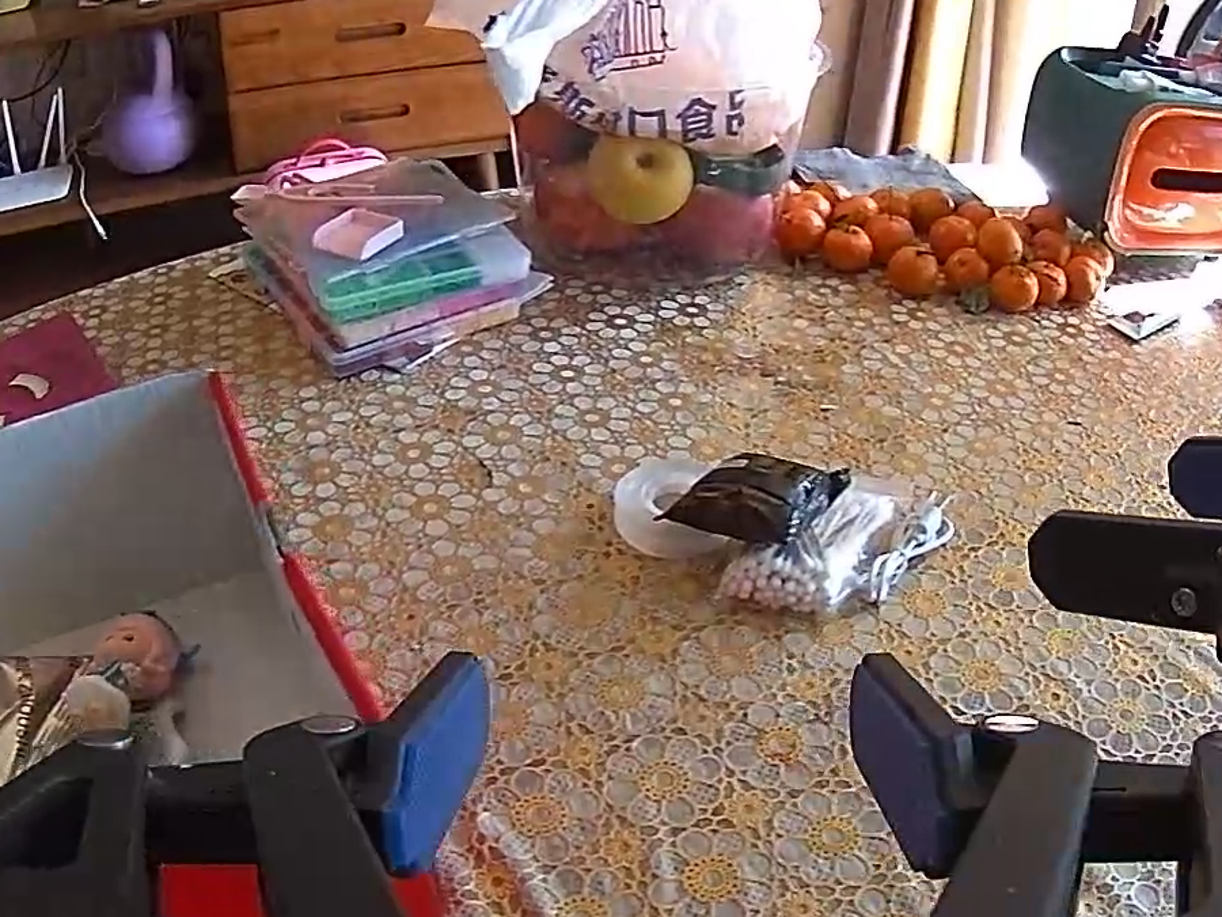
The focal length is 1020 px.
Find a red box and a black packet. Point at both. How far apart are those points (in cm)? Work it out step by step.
Red box: at (274, 526), depth ≈ 32.2 cm
Black packet: at (750, 497), depth ≈ 43.6 cm
Offset across the image ≈ 16.6 cm
Depth offset = 43.6 − 32.2 = 11.4 cm
Total distance = √(offset across the image² + depth offset²) = √(16.6² + 11.4²) = 20.1 cm
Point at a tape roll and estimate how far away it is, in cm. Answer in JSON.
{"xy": [648, 508], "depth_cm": 47.6}
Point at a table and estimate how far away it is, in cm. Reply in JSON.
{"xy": [1021, 396], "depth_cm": 59.3}
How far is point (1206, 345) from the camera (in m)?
0.66
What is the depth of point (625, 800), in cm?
35.9
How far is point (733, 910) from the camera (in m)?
0.32
